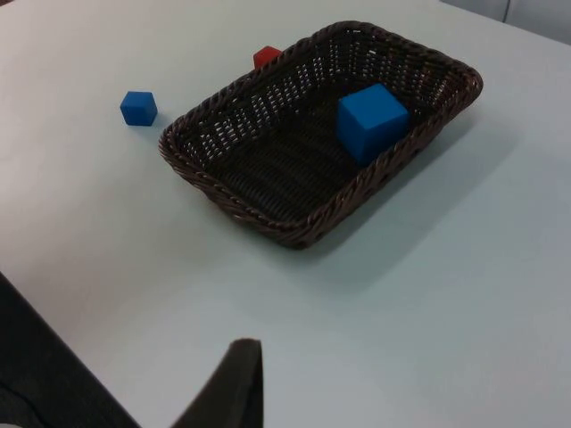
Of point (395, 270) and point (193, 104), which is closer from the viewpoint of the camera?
point (395, 270)

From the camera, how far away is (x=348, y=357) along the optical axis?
1.384ft

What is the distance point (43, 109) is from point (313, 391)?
1.584 feet

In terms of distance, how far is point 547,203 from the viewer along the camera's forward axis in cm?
51.8

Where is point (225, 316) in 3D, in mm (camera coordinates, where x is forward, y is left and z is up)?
(452, 49, -73)

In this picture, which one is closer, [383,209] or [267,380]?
[267,380]

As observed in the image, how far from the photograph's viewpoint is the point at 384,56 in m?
0.61

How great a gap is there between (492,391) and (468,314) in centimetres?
6.6

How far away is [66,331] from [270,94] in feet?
1.01

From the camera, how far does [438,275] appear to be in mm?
469

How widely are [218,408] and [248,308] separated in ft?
1.23

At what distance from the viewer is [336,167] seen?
21.81 inches

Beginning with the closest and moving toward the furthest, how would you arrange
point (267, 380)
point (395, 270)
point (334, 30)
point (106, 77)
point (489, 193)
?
point (267, 380)
point (395, 270)
point (489, 193)
point (334, 30)
point (106, 77)

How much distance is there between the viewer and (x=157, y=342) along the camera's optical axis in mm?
440

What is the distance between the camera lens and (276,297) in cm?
46.2

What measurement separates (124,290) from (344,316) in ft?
0.63

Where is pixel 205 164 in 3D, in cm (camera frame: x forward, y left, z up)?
(54.8, 8.0, 6.6)

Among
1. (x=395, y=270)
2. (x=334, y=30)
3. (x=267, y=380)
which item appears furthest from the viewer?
(x=334, y=30)

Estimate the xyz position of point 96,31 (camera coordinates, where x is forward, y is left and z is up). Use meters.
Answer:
(0.775, 0.265, 0.280)

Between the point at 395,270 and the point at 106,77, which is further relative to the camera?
the point at 106,77

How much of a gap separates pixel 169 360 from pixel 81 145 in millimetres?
301

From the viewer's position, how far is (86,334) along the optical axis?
1.472ft

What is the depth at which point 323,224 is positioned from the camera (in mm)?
448
